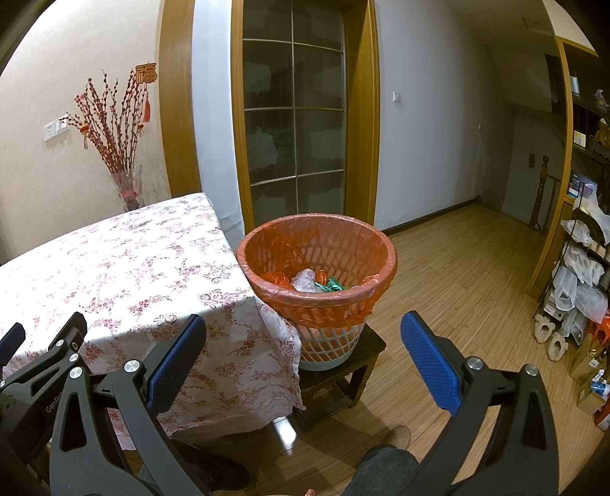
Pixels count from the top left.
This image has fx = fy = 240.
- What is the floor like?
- Light brown wood-look planks
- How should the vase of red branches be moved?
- Hold the vase gently and keep it upright
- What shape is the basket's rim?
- The basket's rim is round.
- What's the spatial distance between the spot at (196, 179) and the orange-lined plastic basket near (353, 297)? Tell me briefly.
- Around 104.7 centimetres, point to point.
